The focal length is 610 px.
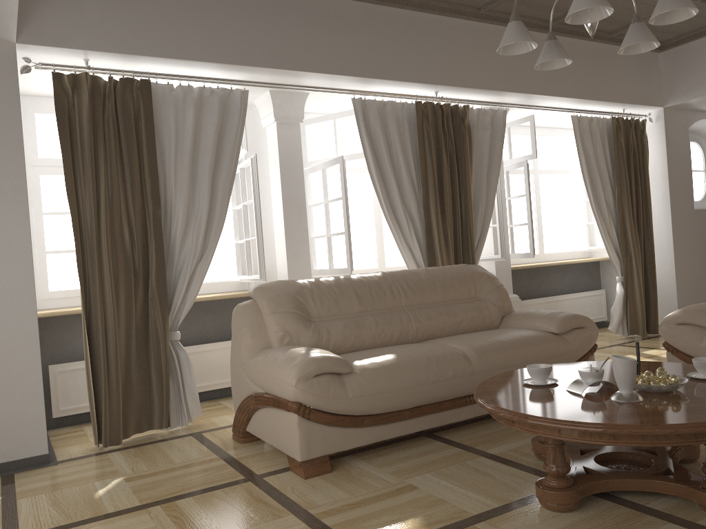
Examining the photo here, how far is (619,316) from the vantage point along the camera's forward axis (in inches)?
238

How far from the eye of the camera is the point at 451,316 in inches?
153

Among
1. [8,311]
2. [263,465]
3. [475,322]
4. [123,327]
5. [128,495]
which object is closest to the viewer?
[128,495]

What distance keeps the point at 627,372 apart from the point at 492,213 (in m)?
3.13

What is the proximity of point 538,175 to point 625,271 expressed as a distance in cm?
141

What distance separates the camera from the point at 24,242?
10.9 ft

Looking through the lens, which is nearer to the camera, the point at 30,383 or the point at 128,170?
the point at 30,383

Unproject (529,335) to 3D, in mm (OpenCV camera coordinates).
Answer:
(1046, 422, 3617)

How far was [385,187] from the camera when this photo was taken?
15.5 ft

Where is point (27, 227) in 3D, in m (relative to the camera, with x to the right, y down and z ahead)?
(-1.77, -0.20, 3.32)

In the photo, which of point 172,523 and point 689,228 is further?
point 689,228

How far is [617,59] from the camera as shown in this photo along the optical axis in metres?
5.89

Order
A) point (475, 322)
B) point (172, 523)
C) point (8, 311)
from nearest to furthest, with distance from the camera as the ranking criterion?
point (172, 523)
point (8, 311)
point (475, 322)

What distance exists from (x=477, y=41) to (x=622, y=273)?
9.24ft

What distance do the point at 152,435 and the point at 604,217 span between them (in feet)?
15.1

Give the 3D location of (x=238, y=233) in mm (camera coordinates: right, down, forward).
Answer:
(-919, -247, 4925)

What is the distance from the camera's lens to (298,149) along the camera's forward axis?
4.74 meters

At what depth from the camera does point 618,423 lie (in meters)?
1.99

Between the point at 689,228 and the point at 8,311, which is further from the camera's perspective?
the point at 689,228

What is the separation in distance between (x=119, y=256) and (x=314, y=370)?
1.56 metres

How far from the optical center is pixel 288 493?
2648mm

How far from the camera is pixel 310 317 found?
351 cm

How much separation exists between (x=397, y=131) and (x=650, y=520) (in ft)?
10.9
